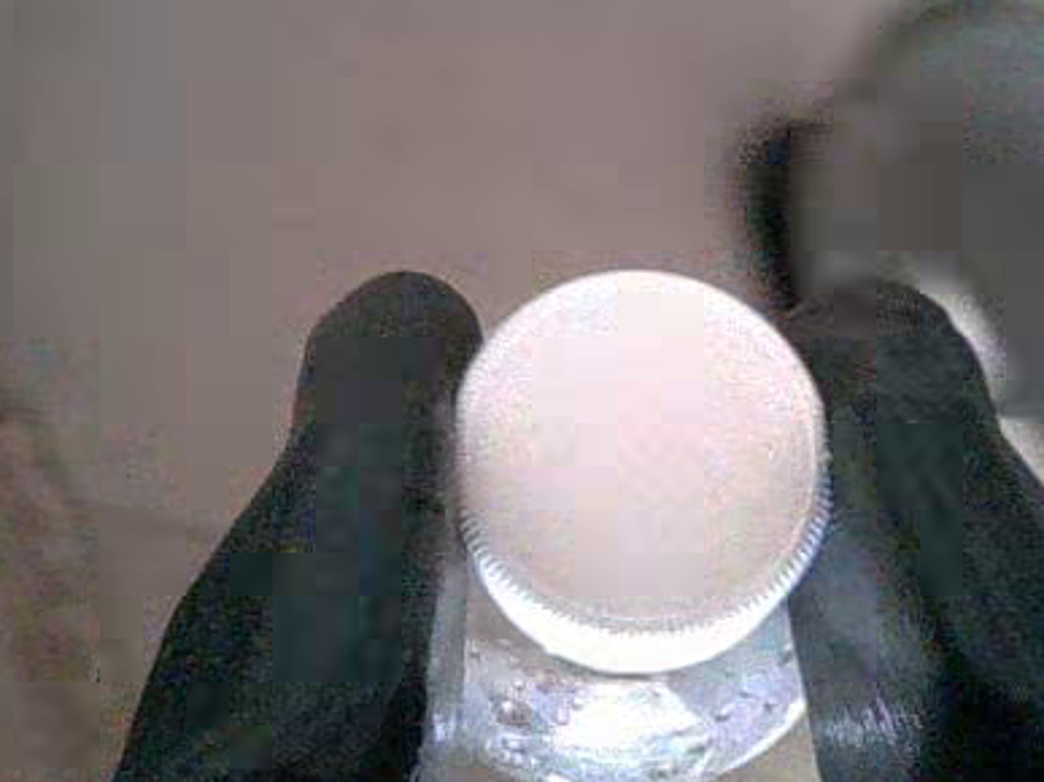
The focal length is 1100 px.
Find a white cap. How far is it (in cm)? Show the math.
Position in the image: (643, 416)
Endpoints: (642, 273), (642, 672)
Span in the image = 672 − 273 = 399 px
Actual span ≈ 3.0 cm
Distance = focal length × actual span ÷ span in the image = 1100 × 3.0 ÷ 399 = 8.3 cm
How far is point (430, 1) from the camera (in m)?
0.61
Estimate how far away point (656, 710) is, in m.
0.09
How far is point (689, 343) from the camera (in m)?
0.08
